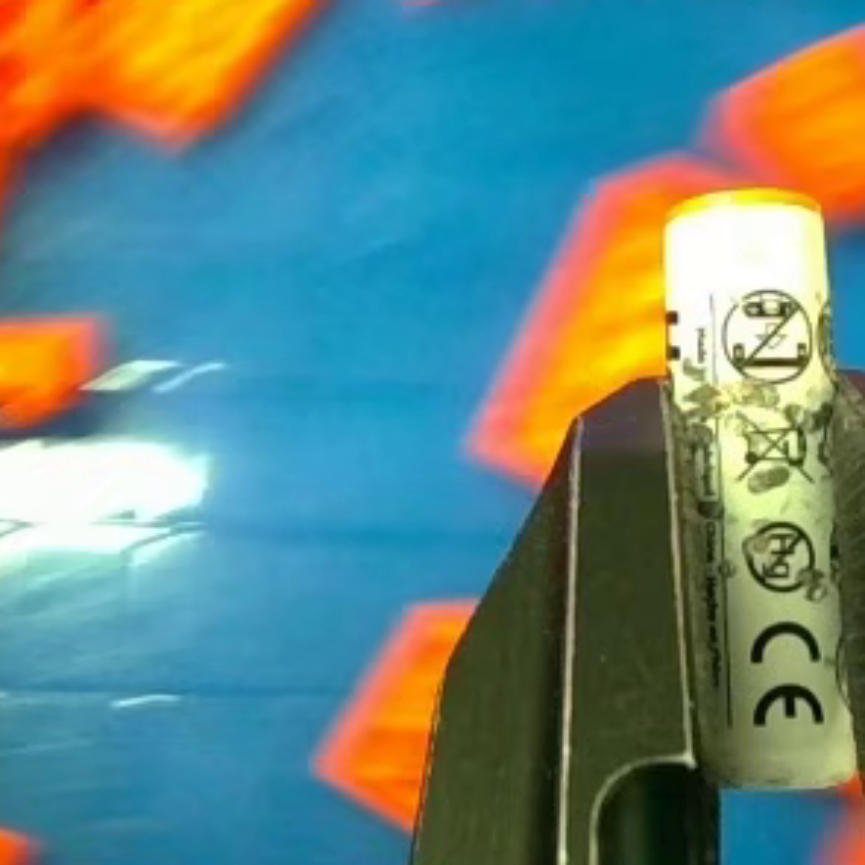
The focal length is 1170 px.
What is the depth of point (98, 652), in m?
0.18
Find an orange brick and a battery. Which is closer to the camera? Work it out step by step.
Orange brick: at (593, 335), depth: about 20.9 cm
Battery: at (749, 274), depth: about 9.3 cm
Compare the depths: 9.3 < 20.9
Closer: battery
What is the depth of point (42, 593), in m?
0.18
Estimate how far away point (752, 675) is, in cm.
8.4
